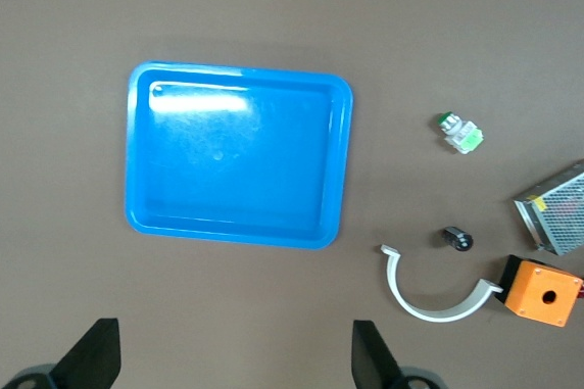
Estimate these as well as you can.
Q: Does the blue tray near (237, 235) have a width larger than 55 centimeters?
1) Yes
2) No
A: 2)
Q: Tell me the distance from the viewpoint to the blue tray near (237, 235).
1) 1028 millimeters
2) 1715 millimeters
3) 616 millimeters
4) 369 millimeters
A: 3)
